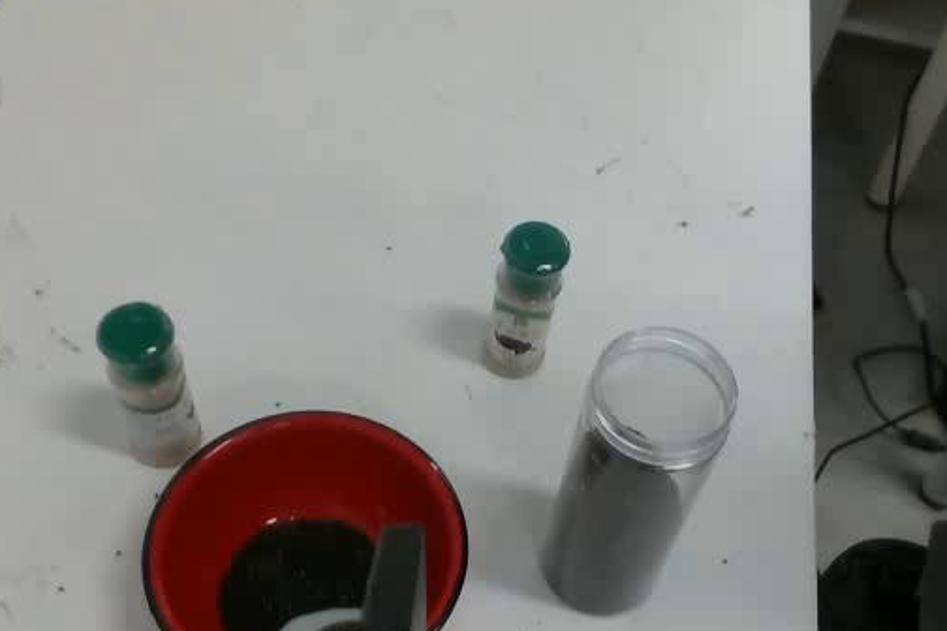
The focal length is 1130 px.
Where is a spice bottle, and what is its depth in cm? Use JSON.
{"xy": [145, 372], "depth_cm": 56.7}
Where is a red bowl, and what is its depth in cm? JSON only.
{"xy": [322, 466], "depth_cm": 61.0}
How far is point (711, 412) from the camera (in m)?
0.487
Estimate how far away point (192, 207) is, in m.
0.741
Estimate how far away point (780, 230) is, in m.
0.771
